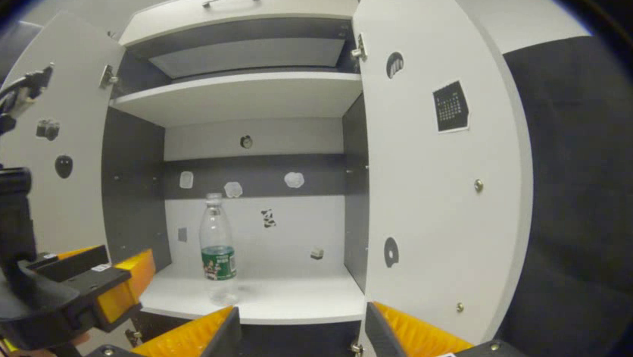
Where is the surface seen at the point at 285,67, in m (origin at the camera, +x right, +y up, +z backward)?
(-0.083, 0.365, -0.625)

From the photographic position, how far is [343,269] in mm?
552

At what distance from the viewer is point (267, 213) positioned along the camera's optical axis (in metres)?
0.591

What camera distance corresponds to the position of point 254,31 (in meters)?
0.406

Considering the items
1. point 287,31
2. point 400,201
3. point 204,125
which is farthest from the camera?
point 204,125

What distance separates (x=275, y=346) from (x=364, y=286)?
30.6 centimetres

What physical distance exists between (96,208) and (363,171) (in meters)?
0.498

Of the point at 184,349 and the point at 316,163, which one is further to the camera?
the point at 316,163

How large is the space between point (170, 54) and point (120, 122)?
221mm

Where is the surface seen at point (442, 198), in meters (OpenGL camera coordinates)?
(0.105, -0.016, -0.180)

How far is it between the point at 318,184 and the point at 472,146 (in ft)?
1.582

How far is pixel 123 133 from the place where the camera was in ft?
1.246

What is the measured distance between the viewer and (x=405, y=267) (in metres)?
0.233

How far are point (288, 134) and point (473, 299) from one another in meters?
0.569

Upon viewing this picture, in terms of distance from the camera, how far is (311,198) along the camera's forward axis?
1.988 ft

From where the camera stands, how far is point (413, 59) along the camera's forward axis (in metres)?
0.205

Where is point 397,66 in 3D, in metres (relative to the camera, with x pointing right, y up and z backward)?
(0.096, 0.151, -0.243)

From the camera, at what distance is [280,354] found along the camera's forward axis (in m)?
0.423

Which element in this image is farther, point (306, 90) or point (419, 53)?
point (306, 90)

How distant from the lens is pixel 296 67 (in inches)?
24.68

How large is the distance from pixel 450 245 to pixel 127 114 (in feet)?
1.977

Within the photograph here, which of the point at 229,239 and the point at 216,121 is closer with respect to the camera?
the point at 229,239

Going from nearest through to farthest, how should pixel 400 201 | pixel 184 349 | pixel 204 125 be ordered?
pixel 184 349 → pixel 400 201 → pixel 204 125
